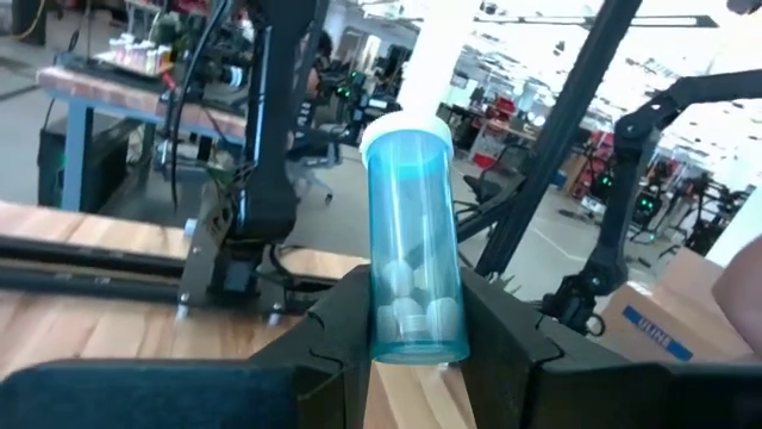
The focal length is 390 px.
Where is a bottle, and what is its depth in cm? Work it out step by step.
Location: (406, 147)
Opposite edges: (407, 112), (421, 364)
Apparent span = √((421 - 407)² + (364 - 112)²) = 252 px
True span ≈ 6.8 cm
Depth = focal length · true span / apparent span = 390 · 6.8 / 252 = 10.5 cm
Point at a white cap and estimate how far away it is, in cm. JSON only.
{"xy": [398, 120], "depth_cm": 11.1}
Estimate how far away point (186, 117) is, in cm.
132.1
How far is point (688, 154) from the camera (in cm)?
443.2
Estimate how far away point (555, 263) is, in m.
3.373
